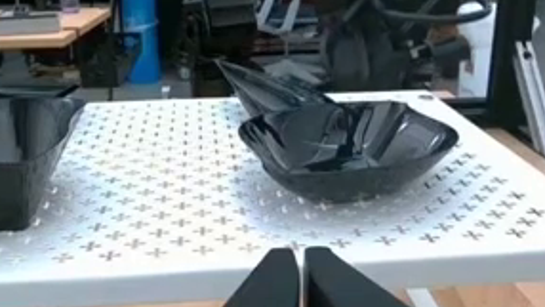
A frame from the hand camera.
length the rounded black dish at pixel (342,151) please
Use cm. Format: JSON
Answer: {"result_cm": 8}
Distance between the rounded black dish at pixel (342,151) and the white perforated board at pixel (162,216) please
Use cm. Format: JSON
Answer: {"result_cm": 8}
